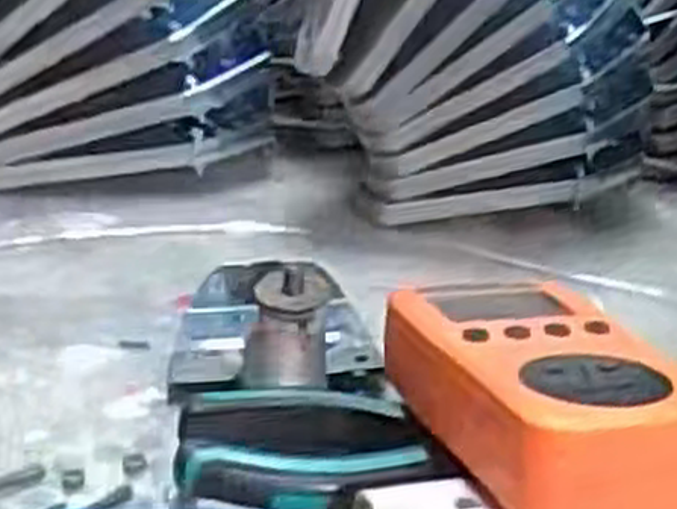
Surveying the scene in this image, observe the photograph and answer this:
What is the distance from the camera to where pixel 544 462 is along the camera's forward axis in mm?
311

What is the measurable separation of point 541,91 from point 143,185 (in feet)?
0.61

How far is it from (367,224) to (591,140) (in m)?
0.11

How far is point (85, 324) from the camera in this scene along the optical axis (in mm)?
460

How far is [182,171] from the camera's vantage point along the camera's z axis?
1.862 feet

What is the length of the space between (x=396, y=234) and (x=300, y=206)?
4.7cm

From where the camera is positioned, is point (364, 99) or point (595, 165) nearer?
point (364, 99)

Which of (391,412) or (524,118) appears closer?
(391,412)

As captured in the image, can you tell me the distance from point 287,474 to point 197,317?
10.3 cm

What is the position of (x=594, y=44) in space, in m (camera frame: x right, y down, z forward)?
(0.113, -0.093, 0.522)

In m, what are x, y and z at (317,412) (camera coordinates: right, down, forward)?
(-0.006, 0.050, 0.394)

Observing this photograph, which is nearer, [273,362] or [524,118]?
[273,362]

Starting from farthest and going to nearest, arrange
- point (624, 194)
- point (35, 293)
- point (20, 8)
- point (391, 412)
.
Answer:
point (624, 194), point (20, 8), point (35, 293), point (391, 412)

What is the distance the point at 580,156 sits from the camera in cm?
55.3

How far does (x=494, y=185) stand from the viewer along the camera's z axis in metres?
0.55

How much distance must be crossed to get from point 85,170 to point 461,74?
175mm

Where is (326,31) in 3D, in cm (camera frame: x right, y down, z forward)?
(-0.5, -9.5, 50.9)

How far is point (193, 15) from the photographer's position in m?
0.54

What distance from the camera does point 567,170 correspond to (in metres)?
0.55

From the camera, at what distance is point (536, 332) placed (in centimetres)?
37.3

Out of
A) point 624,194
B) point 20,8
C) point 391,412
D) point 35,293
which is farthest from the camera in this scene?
point 624,194

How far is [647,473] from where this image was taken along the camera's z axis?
1.033 ft

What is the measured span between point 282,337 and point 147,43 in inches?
6.99
